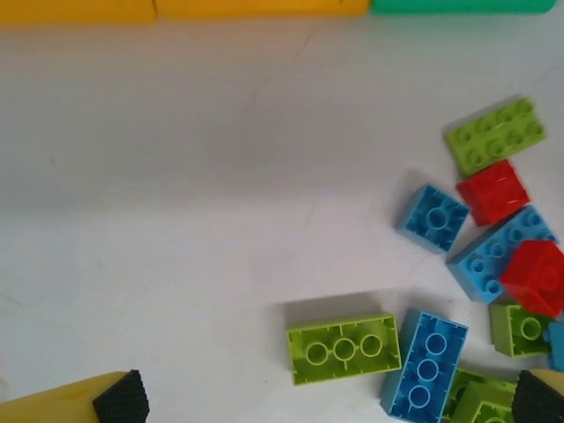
- Should I tell a person facing the camera to turn to their right from the lime brick @ 343,348 to find the blue lego @ 433,218?
- no
- If y coordinates were measured upward from the bottom edge of the photo, which of the blue lego @ 433,218 or the blue brick @ 415,392 would have the larger y?
- the blue lego
- To pan the camera from the lime brick @ 343,348 toward the blue lego @ 433,218, which way should it turn, right or left?
- right
- Splitting the photo down the middle, which half would be wrong to throw away if the blue brick @ 415,392 is needed, left or right?
- right
